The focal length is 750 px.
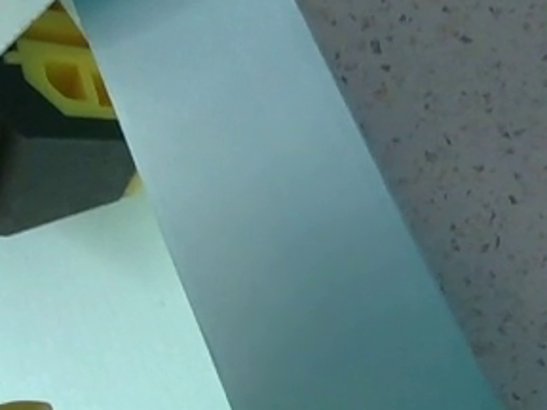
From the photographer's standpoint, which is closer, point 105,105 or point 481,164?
point 105,105

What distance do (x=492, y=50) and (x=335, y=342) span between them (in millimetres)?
140

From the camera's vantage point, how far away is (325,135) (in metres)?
0.13

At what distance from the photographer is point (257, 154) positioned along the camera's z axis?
13.2 centimetres

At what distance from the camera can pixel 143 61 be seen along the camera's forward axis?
138mm

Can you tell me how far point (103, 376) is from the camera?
240 mm

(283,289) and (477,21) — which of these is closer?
(283,289)

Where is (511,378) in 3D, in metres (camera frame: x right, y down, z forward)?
(0.069, 0.050, 0.217)

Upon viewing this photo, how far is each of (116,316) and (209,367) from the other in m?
0.04

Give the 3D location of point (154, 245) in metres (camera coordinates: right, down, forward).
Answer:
(-0.038, 0.013, 0.242)

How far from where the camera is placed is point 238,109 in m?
0.13

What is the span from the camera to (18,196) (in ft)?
0.59

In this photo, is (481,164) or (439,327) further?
(481,164)

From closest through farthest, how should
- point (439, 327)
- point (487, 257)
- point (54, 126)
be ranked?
point (439, 327) < point (54, 126) < point (487, 257)

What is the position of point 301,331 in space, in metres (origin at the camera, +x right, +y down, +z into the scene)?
(0.005, 0.021, 0.125)

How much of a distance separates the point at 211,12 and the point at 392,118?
0.11m

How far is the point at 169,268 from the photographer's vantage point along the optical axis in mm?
240

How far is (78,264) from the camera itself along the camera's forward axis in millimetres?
247

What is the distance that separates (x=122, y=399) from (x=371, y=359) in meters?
0.14

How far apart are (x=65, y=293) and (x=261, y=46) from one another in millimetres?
141

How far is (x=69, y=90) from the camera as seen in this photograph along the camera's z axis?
174 mm

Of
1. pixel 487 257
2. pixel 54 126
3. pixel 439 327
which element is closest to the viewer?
pixel 439 327

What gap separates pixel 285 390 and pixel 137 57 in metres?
0.07
